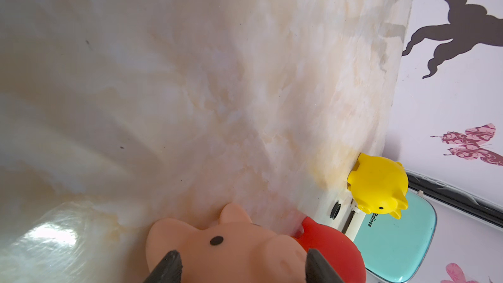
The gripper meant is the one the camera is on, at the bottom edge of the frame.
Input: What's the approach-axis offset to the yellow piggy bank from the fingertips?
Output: approx. 0.288 m
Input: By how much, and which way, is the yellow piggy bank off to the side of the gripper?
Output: 0.279 m to the right
